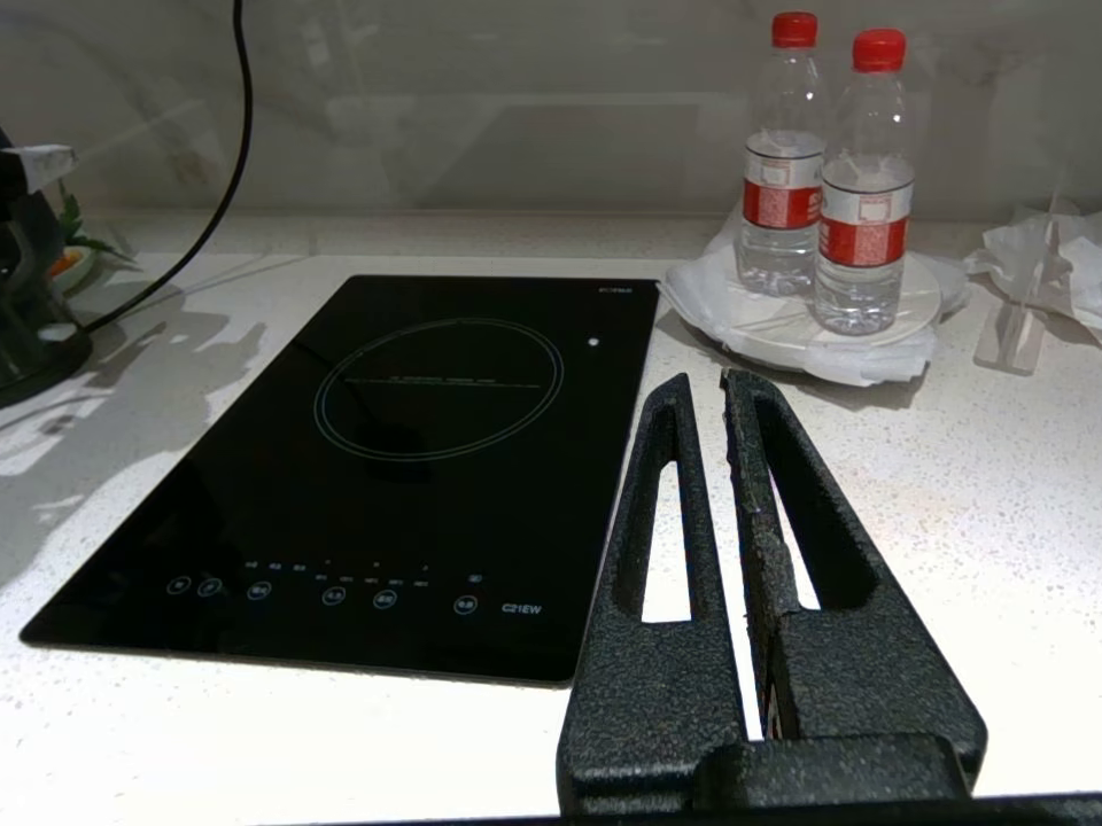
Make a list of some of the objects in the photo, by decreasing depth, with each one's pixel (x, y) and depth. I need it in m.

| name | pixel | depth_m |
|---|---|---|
| plastic water bottle | [776, 241] | 0.573 |
| crumpled white tissue | [706, 291] | 0.565 |
| white plate | [776, 332] | 0.554 |
| plastic water bottle | [868, 177] | 0.477 |
| black induction cooktop | [425, 477] | 0.475 |

